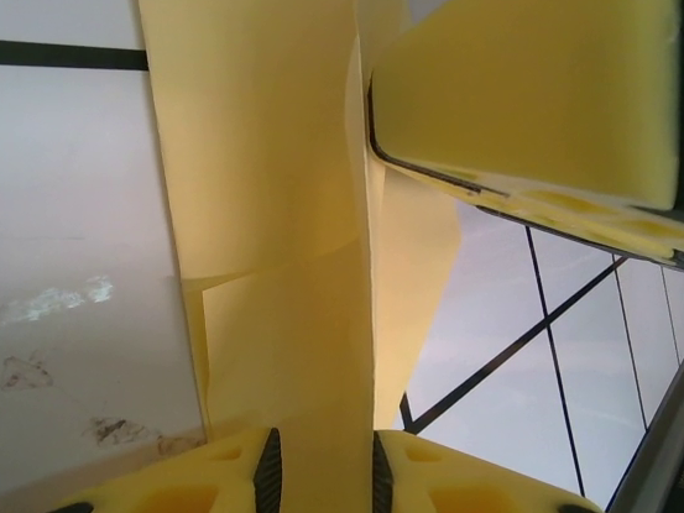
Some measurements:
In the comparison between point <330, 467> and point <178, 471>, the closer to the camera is point <178, 471>.
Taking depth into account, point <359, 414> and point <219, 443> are 1 in apart.
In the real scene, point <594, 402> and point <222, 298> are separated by 8 in, point to point.
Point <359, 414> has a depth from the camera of 4 in.
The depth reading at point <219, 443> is 3 in.
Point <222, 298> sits 4 in from the camera.
